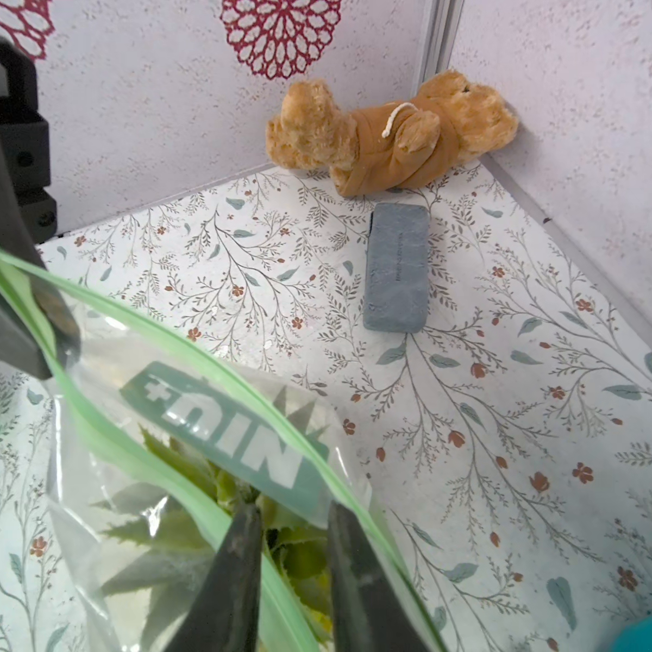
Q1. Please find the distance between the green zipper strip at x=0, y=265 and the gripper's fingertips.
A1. The gap is 96 mm.

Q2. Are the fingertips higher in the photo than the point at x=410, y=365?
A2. No.

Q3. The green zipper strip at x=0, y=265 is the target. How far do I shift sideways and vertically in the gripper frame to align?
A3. Move 72 mm left and 59 mm up.

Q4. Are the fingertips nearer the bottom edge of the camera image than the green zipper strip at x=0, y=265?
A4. Yes.

